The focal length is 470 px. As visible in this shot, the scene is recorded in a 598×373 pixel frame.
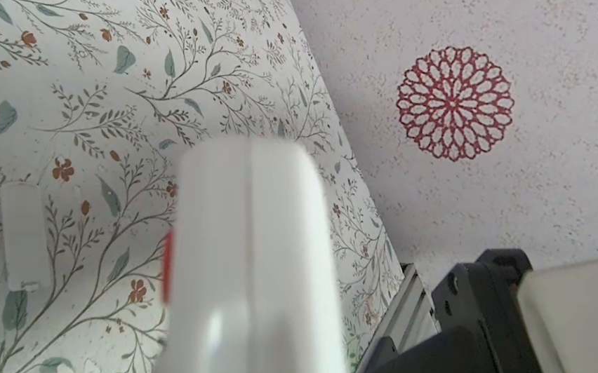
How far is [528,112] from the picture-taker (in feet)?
2.43

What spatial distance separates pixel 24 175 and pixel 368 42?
63.9 centimetres

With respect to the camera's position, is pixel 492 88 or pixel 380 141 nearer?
pixel 492 88

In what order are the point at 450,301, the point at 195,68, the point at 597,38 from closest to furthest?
the point at 450,301
the point at 195,68
the point at 597,38

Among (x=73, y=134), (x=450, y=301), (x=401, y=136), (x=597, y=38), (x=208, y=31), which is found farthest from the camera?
(x=401, y=136)

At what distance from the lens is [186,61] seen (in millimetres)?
470

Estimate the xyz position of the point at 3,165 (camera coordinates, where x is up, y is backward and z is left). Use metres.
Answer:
(0.012, -0.276, 0.183)

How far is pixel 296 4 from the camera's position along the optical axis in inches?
33.12

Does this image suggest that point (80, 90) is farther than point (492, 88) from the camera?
No

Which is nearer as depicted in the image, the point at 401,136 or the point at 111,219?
the point at 111,219

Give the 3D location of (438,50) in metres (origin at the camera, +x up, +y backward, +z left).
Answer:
(0.211, -0.767, -0.222)

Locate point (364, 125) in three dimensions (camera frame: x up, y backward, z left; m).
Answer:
(0.105, -0.842, -0.109)

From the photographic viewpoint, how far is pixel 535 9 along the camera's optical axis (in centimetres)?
70.2

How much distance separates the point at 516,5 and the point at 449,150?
0.23 meters

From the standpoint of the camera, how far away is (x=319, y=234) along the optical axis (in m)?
0.08

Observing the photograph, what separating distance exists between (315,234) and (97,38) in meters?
0.36

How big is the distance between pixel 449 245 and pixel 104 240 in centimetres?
63.4

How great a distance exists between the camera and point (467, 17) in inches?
29.13

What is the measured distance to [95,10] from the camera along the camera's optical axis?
37.6 cm

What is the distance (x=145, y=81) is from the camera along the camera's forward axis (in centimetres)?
40.8

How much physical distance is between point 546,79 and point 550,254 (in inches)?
9.63

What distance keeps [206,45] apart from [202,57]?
0.83 inches

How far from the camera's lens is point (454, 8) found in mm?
743
